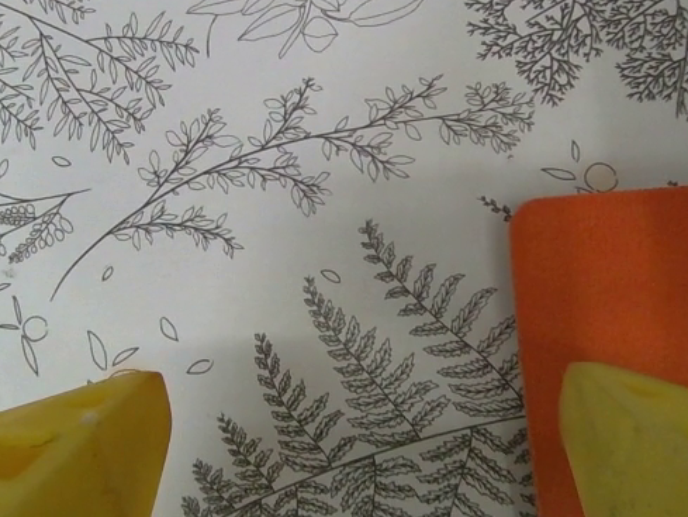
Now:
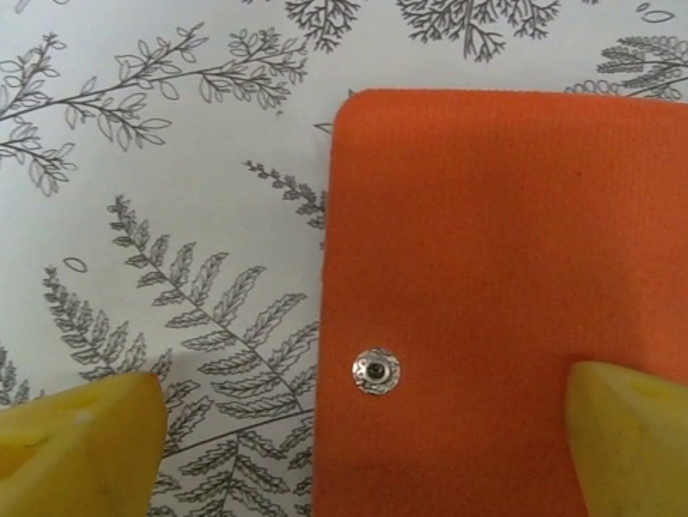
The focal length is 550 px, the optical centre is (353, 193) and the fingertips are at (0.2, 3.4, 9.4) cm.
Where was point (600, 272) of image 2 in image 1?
out of view
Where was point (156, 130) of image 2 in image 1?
[401, 165]
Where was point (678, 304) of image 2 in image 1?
out of view
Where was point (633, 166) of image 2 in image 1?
out of view
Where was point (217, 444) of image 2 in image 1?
[453, 436]
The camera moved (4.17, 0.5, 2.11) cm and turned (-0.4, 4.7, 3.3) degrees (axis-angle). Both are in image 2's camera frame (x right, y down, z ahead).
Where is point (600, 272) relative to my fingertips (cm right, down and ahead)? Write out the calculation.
Same point in image 1: out of view, so can't triangulate
Depth ≈ 9.9 cm
Right of the camera = (x - centre x) · depth / focal length = (600 - 353) · 9.9 / 550 = 4.4 cm
Down from the camera = (y - centre y) · depth / focal length = (272 - 193) · 9.9 / 550 = 1.4 cm
From the fingertips = (right, down, depth) - fingertips = (4.4, 1.4, 9.9) - (0.2, 3.4, 9.4) = (4.2, -2.0, 0.5) cm
Between the fingers? maybe
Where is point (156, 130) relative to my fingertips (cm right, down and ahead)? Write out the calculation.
Same point in image 1: (401, 165)
Lens distortion: small
Without the rotation = (401, 165) rotated by (0.4, -4.7, -3.3) degrees = (354, 160)
Disparity in x = 354 - 156 = 198 px
Pixels from centre = 354 - 353 = 1 px
Depth = (focal length · move right - pixels from centre · move ahead) / disparity = (550 · 4.17 - 1 · 2.11) / 198 = (2293.5 - 2.11) / 198 = 2291.39 / 198 = 11.6 cm
Right of the camera = (x - centre x) · depth / focal length = (156 - 353) · 11.6 / 550 = -4.2 cm
Down from the camera = (y - centre y) · depth / focal length = (130 - 193) · 11.6 / 550 = -1.3 cm
From the fingertips = (right, down, depth) - fingertips = (-4.2, -1.3, 11.6) - (0.2, 3.4, 9.4) = (-4.4, -4.7, 2.2) cm
Between the fingers? no
